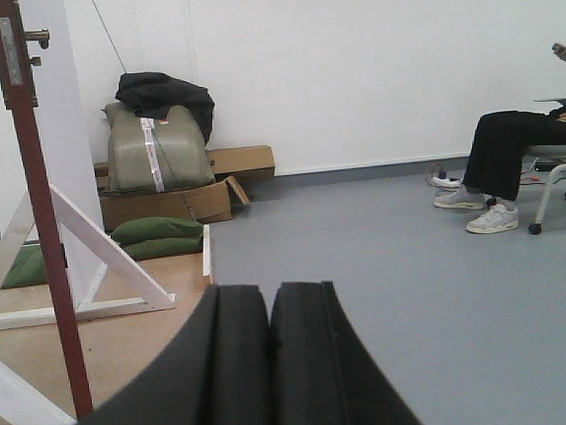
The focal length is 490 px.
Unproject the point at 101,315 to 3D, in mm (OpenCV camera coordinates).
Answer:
(-723, 410, 1949)

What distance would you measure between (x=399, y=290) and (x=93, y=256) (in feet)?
4.523

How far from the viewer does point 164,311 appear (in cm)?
196.6

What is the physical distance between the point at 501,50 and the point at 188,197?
2.420 metres

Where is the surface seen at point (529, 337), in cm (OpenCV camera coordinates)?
(82.9, 41.9, 170.0)

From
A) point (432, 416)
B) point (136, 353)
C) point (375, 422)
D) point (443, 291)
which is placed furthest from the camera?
point (443, 291)

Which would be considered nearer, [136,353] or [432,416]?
[432,416]

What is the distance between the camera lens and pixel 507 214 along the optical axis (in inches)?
101.17

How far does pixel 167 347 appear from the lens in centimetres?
9.3

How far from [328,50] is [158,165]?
1402mm

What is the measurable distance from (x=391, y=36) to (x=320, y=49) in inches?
19.56

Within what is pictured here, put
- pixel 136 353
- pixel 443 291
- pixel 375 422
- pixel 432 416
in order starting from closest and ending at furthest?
pixel 375 422 < pixel 432 416 < pixel 136 353 < pixel 443 291

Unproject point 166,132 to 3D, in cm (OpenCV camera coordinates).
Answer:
(-68.8, -47.0, 284.8)

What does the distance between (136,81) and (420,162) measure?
6.822 ft

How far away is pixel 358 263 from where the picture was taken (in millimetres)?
2316

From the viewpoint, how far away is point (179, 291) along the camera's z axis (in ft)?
6.978

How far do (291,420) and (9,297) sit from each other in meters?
2.455

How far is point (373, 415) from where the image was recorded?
0.074 meters

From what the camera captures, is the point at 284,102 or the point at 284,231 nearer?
the point at 284,231

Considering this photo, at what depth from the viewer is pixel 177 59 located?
314.7 centimetres

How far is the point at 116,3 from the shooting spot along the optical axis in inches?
117.06

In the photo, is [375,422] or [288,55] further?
[288,55]

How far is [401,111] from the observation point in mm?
3503
